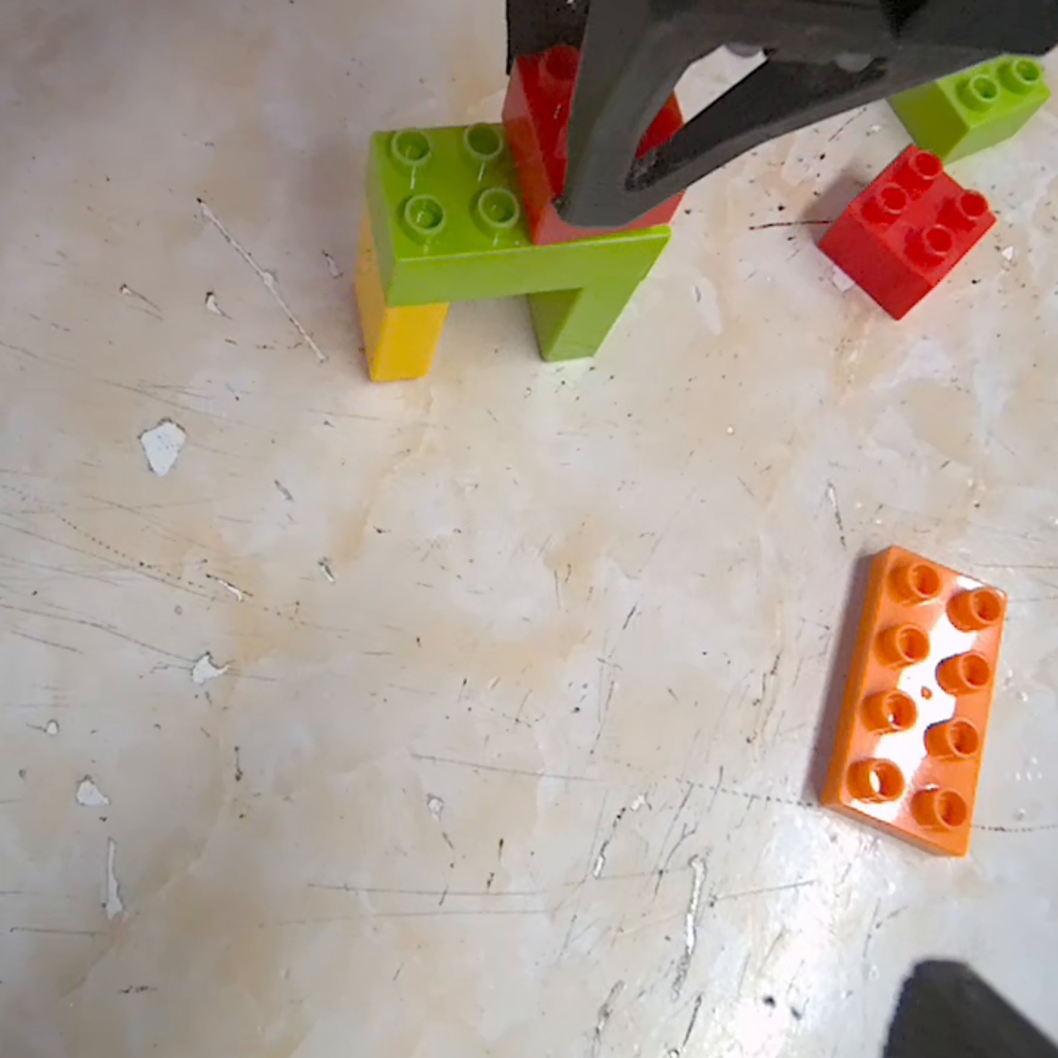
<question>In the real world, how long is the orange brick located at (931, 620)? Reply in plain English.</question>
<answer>Estimated 2.4 inches.</answer>
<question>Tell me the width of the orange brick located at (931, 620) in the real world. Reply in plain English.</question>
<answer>About 1.4 inches across.</answer>
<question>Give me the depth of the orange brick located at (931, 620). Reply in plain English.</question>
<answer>Close to 9.7 inches.</answer>
